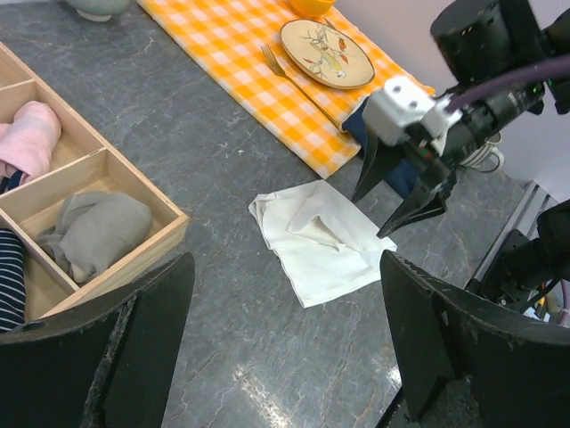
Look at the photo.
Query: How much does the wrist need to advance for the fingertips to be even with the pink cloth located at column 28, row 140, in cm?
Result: About 18.4 cm.
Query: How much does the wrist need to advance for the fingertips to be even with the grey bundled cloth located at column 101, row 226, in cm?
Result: About 10.1 cm.
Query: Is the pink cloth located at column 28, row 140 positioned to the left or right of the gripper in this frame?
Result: From what I can see, left.
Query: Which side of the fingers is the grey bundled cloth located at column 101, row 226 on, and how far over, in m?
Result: Roughly 0.158 m to the left.
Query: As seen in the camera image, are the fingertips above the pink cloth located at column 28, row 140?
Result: No.
